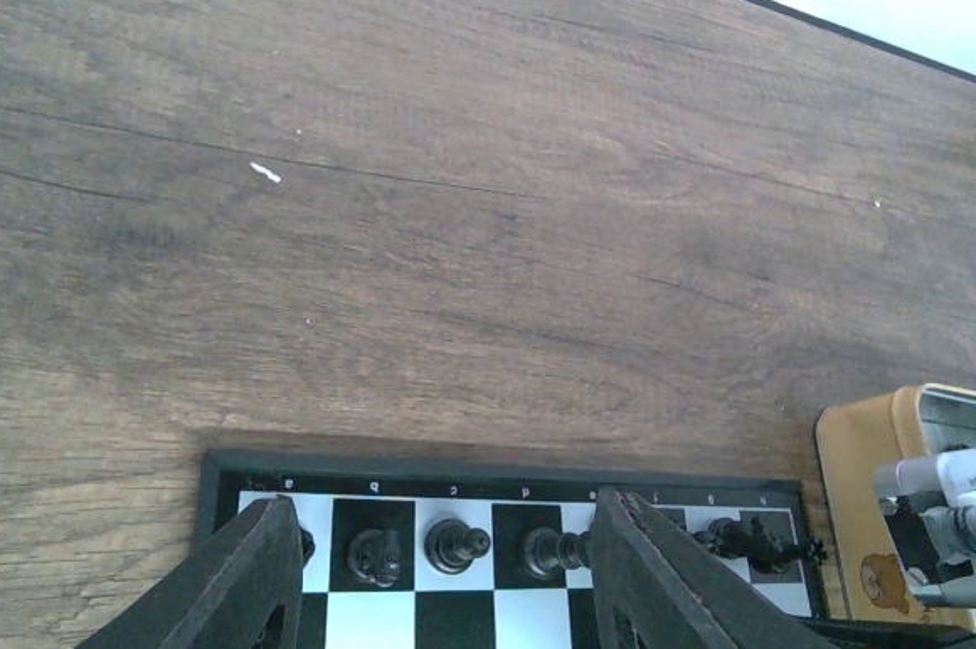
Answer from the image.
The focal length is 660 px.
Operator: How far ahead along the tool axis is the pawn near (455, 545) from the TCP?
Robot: about 0.102 m
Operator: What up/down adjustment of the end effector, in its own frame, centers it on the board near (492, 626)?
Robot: down: 0.142 m
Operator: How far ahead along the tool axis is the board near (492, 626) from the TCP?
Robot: about 0.097 m
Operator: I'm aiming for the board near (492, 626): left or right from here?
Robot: right
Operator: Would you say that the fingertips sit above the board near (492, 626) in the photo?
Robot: yes
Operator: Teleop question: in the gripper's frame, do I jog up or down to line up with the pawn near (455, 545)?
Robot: down
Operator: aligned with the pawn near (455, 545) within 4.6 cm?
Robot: no
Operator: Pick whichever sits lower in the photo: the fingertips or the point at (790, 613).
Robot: the point at (790, 613)
